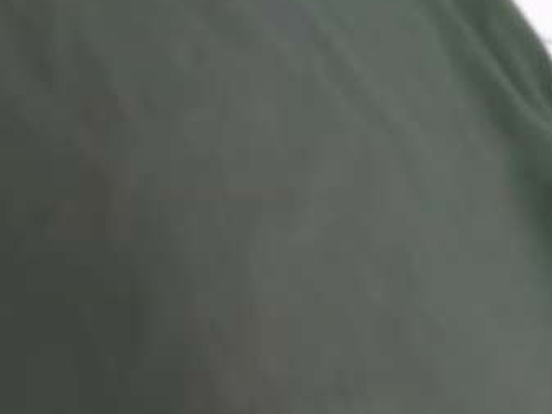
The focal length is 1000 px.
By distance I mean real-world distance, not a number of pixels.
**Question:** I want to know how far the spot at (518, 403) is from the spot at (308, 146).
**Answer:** ~11.0 centimetres

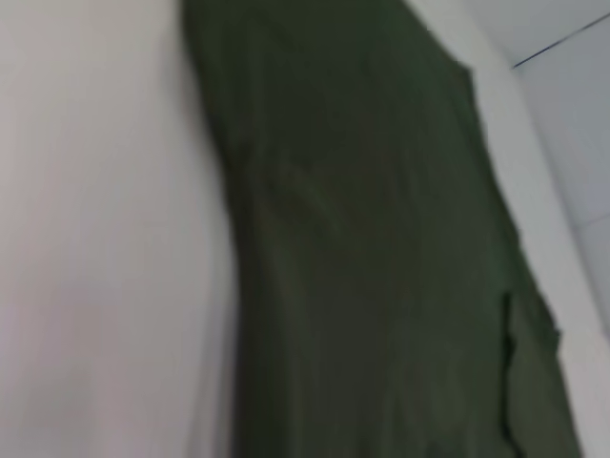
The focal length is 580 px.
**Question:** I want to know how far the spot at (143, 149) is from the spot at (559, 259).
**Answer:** ~72.9 centimetres

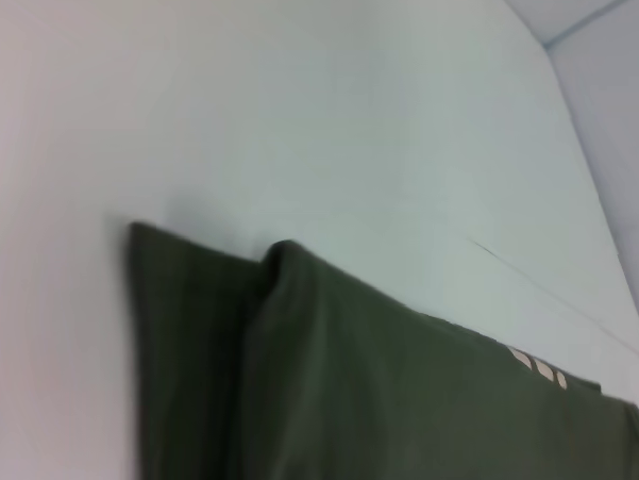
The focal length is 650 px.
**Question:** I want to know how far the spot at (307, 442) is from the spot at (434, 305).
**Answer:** ~21.0 centimetres

